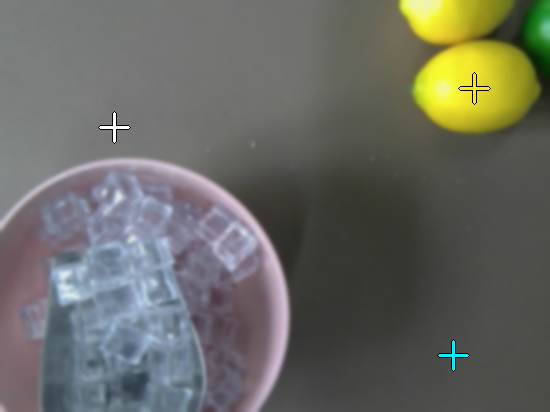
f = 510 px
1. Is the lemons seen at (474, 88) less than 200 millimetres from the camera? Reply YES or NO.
NO.
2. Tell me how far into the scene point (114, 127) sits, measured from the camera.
Roughly 415 millimetres.
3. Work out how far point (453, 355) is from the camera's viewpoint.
Roughly 415 millimetres.
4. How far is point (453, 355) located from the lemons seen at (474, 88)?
Roughly 215 millimetres.
